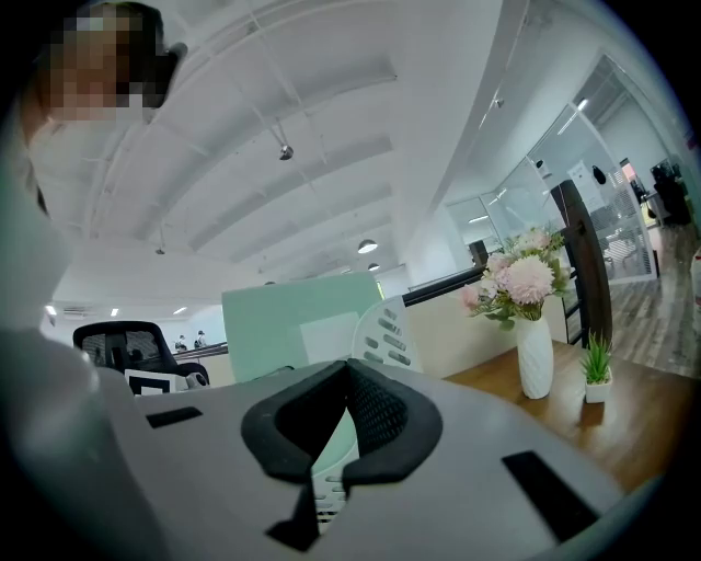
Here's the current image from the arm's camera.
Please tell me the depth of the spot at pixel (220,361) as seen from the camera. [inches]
Somewhere near 25.4 in.
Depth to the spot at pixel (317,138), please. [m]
2.220 m, roughly.
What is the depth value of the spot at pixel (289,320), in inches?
Close to 8.5 in.
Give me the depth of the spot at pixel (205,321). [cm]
The depth is 503.8 cm.
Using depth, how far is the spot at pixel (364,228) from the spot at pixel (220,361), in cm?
That's roughly 539.5 cm.
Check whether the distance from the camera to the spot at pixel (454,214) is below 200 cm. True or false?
false
